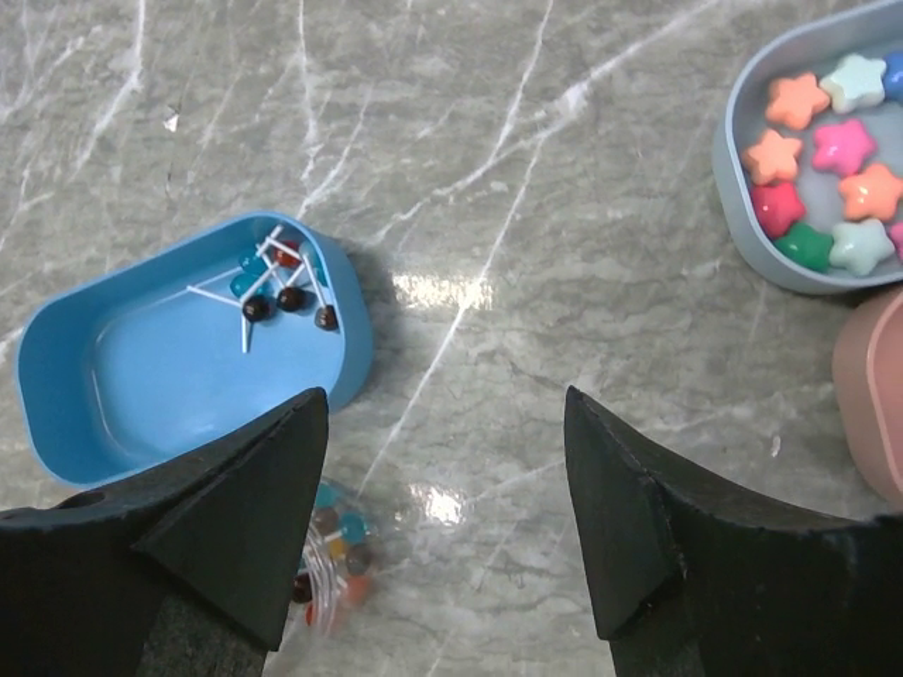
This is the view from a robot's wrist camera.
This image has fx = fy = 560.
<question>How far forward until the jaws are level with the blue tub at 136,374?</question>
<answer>104 millimetres.</answer>
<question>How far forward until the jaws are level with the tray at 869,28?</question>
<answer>149 millimetres.</answer>
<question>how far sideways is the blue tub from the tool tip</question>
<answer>Left: 184 millimetres.</answer>
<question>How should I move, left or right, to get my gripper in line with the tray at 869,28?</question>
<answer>Right.</answer>
